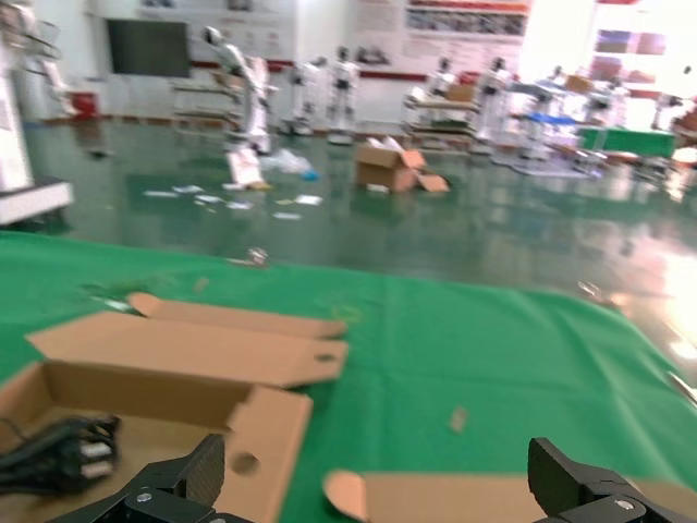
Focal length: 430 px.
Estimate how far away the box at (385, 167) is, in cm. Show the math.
Physical span ≈ 57.8 cm
Opposite edges: (357, 164), (415, 172)
Span in the image = √((415 - 357)² + (172 - 164)²) = 59 px
Depth = focal length × physical span / span in the image = 430 × 57.8 / 59 = 421.3 cm
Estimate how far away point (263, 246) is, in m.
2.724
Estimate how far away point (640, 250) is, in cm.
307.6
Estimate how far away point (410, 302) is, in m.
0.678
